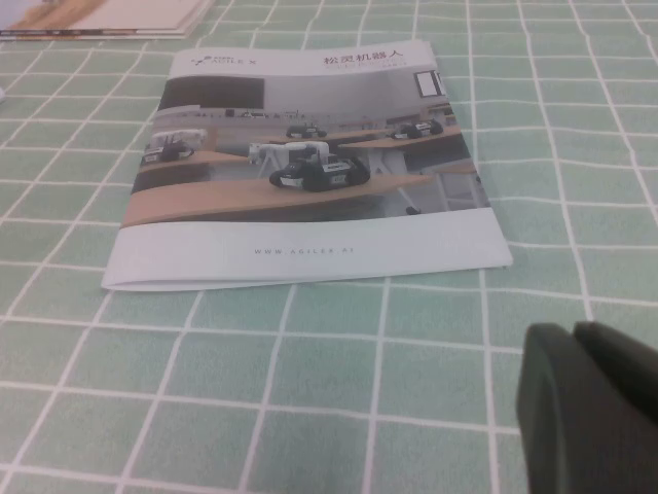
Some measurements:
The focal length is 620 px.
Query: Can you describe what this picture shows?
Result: A folded brochure with a picture of robots lies on a green surface with a white grid, with other printed paper at the top left and a dark gripper part at the lower right.
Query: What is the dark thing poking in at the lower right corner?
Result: It looks like part of the gripper that the camera is mounted on.
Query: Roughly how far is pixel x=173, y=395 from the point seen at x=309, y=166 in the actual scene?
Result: 18.4 cm
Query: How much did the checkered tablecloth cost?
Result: Can't tell from the photo.
